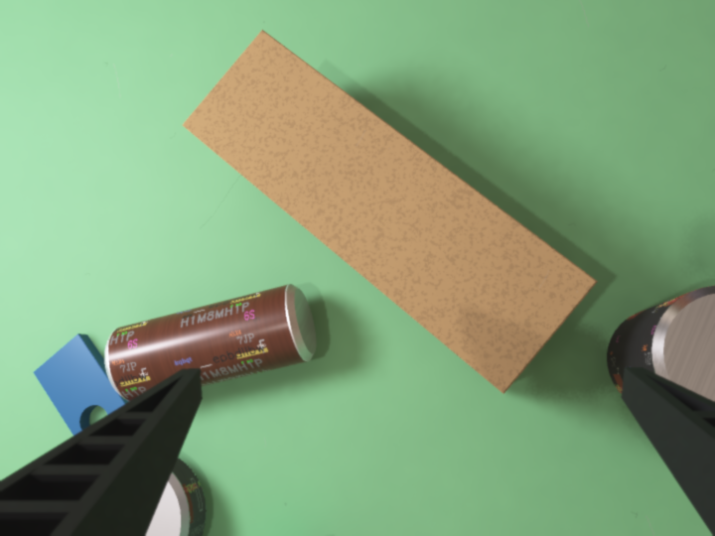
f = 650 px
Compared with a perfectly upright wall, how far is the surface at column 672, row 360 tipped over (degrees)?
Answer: 90
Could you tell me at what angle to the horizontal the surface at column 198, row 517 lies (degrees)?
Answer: 90
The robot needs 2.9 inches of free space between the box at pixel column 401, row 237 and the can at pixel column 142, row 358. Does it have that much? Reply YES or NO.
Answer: NO
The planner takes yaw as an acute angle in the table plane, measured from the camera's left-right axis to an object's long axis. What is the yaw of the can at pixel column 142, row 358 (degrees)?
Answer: 13
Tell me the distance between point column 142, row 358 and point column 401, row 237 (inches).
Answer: 7.6
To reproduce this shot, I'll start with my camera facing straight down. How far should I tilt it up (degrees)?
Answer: 14
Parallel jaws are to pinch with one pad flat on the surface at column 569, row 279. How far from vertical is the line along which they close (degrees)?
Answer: 0
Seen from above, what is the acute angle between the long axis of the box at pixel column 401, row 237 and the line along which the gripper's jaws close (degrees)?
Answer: 41
